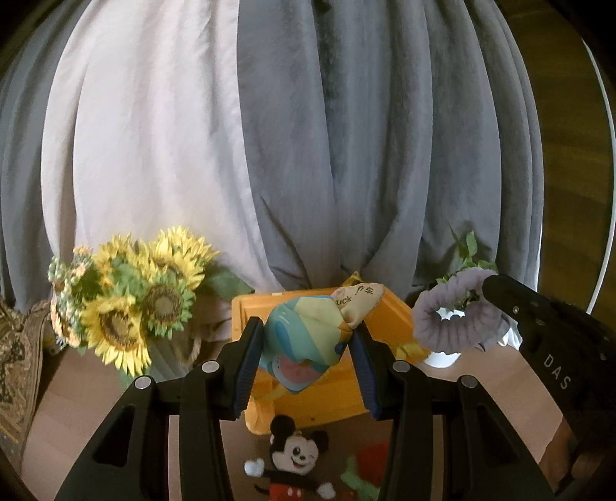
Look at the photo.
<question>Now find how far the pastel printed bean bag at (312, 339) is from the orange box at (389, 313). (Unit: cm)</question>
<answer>Somewhere around 34.6 centimetres.</answer>
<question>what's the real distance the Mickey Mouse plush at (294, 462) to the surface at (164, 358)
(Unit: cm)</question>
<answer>22.1 centimetres</answer>
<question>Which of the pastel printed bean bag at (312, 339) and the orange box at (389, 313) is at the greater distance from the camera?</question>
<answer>The orange box sits farther back.</answer>
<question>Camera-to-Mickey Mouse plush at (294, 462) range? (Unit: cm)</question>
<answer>That's 20.5 centimetres.</answer>
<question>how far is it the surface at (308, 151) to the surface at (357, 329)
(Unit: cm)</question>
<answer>About 31.0 centimetres, straight-line.</answer>
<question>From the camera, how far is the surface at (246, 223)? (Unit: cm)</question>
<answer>That's 42.7 centimetres.</answer>
